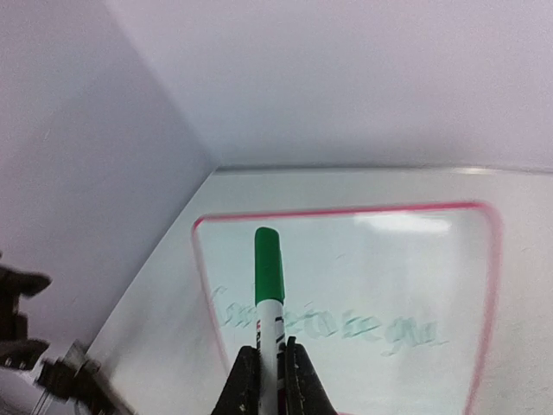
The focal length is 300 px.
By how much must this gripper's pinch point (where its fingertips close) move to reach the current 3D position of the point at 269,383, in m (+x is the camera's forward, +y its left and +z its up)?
(-0.016, 0.003, 0.000)

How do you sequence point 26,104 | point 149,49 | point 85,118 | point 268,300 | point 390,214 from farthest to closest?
point 149,49, point 85,118, point 26,104, point 390,214, point 268,300

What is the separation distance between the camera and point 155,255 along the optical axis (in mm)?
793

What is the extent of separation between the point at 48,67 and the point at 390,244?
79.2 centimetres

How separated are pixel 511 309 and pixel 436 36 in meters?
0.447

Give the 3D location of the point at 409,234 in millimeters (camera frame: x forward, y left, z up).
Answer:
(242, -122, -23)

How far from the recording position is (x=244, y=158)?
945 millimetres

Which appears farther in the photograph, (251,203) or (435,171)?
(251,203)

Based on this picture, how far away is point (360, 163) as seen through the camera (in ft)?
2.187

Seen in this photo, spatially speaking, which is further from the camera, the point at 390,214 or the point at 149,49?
the point at 149,49

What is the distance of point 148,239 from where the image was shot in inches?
32.72

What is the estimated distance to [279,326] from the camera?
98 millimetres

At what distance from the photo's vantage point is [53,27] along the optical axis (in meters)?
0.503

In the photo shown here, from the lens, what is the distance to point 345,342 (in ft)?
0.992

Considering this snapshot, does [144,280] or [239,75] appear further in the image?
[144,280]

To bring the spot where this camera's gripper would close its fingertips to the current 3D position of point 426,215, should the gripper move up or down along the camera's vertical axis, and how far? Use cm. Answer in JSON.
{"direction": "up", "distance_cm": 4.5}

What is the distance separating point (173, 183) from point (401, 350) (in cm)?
78.7

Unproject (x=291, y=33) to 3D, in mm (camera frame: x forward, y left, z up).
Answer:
(534, -43, 356)

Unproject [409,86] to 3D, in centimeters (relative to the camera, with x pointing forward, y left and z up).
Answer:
(50.5, -27.0, 23.7)

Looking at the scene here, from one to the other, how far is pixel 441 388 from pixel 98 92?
902 millimetres

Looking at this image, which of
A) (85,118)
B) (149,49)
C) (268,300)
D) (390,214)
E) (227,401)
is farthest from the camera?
(149,49)

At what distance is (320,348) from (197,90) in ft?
2.419

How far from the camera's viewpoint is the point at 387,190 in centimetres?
56.9

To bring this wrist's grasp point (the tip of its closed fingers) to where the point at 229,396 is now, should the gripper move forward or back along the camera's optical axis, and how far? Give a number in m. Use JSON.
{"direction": "back", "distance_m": 0.030}

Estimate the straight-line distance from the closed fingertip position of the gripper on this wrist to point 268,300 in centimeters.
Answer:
2.3

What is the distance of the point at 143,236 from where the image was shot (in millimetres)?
816

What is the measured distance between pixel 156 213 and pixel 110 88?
15.30 inches
